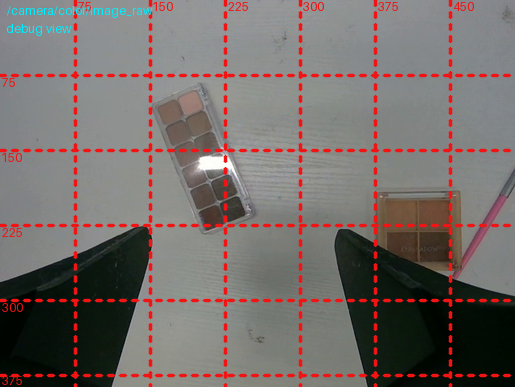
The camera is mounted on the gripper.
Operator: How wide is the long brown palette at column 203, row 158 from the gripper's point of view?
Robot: 5.1 cm.
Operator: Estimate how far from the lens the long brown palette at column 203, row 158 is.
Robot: 28.6 cm.
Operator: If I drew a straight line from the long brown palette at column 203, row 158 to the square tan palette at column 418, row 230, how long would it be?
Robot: 19.7 cm.
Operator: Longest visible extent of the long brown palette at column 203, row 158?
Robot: 13.0 cm.
